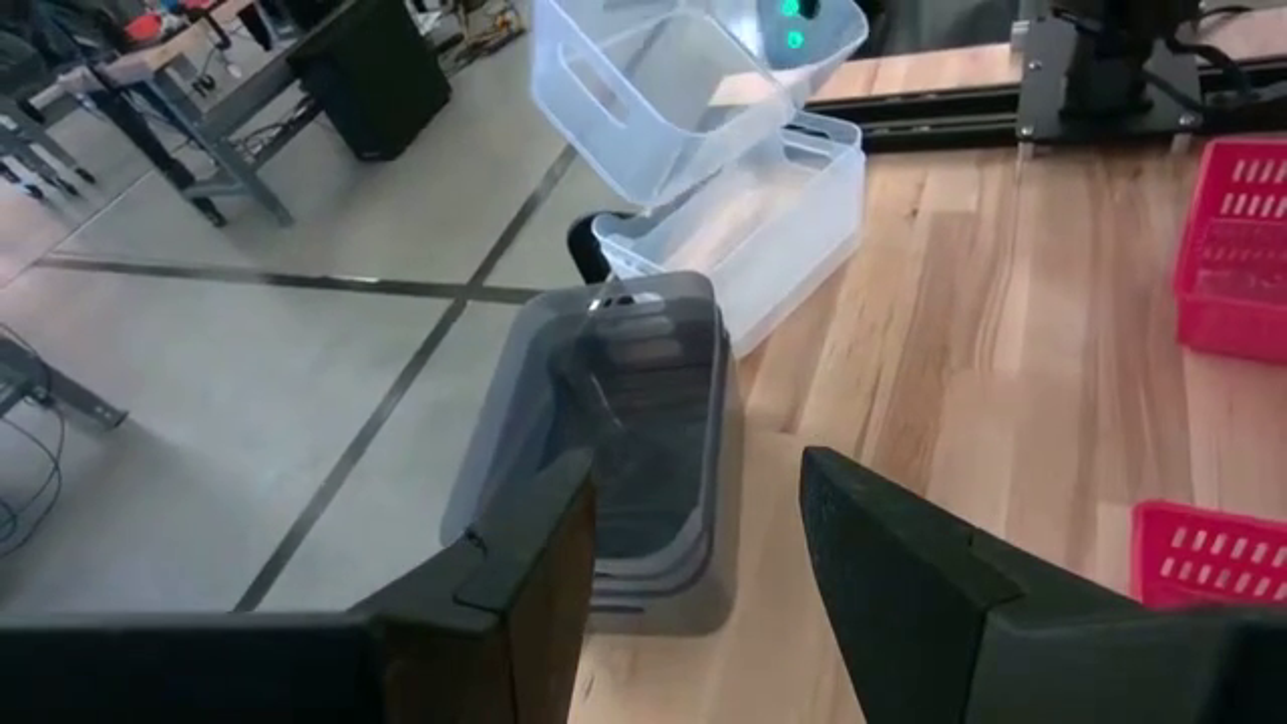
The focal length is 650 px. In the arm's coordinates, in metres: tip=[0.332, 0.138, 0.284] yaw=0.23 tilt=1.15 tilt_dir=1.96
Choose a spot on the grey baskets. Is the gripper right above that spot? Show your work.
Grey baskets: pixel (624, 453)
Where the gripper would land: below the image
Offset right in the image ≈ -0.126 m
Offset up in the image ≈ 0.230 m
Image right, in the arm's axes = (cos(yaw), sin(yaw)) = (cos(0.23), sin(0.23)) = (0.974, 0.228)
Image up, in the arm's axes = (-sin(yaw), cos(yaw)) = (-0.228, 0.974)
Move = offset right × image right + offset up × image up = -0.126 × (0.974, 0.228) + 0.230 × (-0.228, 0.974) = (-0.175, 0.195) m
New position = tip + move = (0.332, 0.138) + (-0.175, 0.195) = (0.157, 0.333) m
Distance to move = √((-0.175)² + 0.195²) = 0.262 m
Lined up (within 0.02 m)? 0.262 ≥ 0.02, so no
